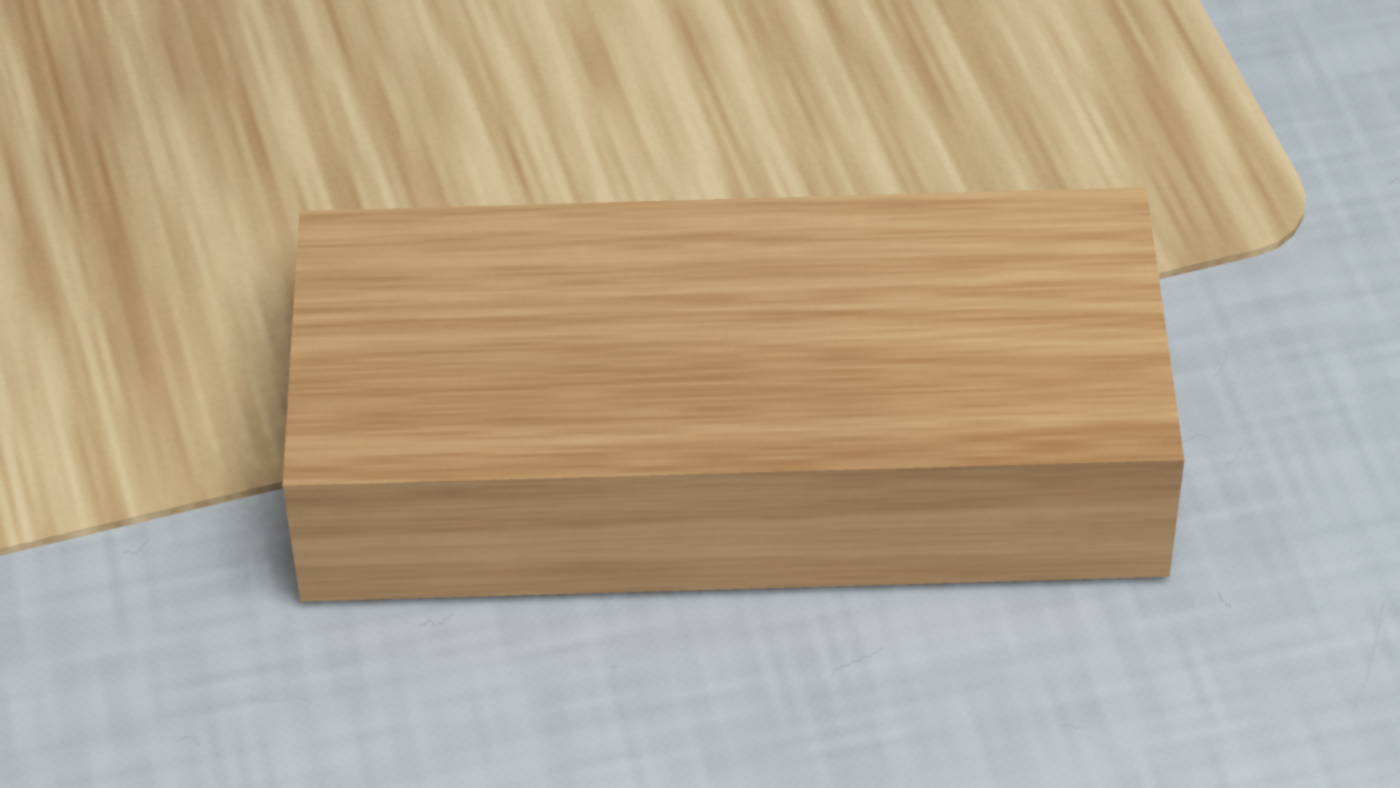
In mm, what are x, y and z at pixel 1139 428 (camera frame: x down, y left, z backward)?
(4, -57, -493)

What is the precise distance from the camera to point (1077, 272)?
1.676ft

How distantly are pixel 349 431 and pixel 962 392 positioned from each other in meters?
0.080

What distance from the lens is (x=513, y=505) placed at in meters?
0.493

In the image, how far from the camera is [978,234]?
1.692ft

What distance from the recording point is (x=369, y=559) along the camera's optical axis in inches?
19.72

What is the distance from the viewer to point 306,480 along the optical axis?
0.489 m

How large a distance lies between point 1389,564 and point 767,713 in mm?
87

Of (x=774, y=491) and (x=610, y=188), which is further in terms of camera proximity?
(x=610, y=188)

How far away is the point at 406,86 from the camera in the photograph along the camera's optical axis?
571mm

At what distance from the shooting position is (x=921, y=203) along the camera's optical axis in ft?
1.705

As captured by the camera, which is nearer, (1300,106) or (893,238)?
(893,238)

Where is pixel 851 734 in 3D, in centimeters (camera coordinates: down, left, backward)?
(4.4, -2.0, -49.4)

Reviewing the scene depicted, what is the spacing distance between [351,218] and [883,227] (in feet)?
0.238

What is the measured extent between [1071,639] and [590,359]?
0.241ft

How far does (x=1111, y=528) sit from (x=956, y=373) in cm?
2.9

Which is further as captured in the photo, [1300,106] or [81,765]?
[1300,106]

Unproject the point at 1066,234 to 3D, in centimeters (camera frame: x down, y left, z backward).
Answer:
(-2.2, -5.0, -51.6)

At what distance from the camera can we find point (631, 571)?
1.654ft

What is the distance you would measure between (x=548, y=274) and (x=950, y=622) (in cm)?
7.1

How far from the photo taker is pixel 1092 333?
0.504 metres
